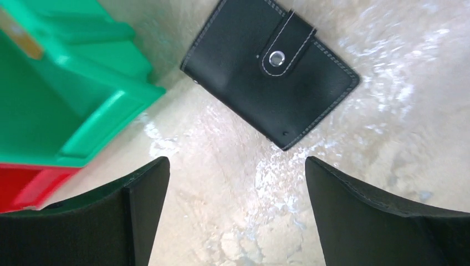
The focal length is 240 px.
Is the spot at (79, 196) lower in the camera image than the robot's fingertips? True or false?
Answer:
True.
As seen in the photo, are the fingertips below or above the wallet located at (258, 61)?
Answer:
In the photo, the fingertips are below the wallet located at (258, 61).
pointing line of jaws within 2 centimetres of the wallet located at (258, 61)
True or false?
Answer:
False
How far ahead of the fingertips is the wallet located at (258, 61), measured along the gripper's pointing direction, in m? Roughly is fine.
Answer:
It's 0.06 metres.
